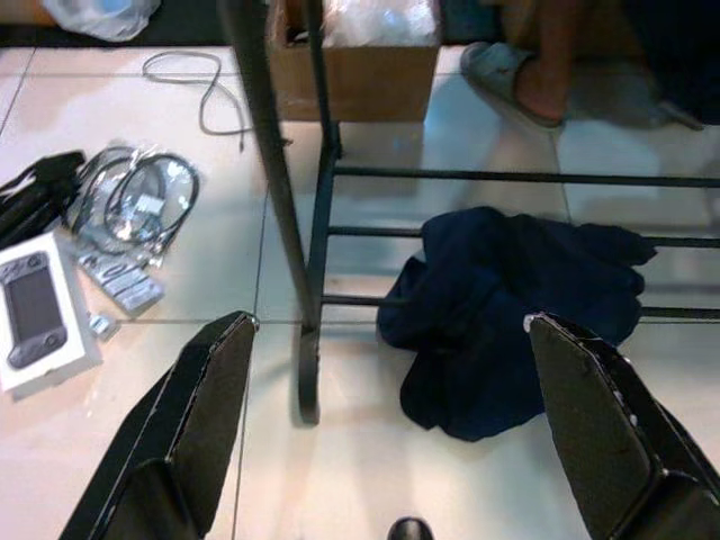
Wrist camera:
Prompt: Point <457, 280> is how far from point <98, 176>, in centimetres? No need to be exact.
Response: ~69cm

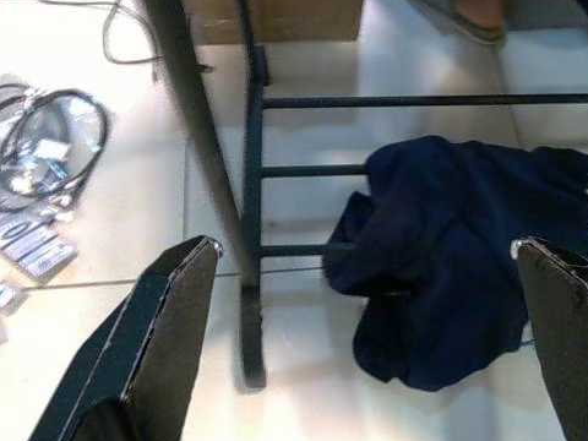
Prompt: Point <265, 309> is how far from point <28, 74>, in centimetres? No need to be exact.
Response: ~58cm

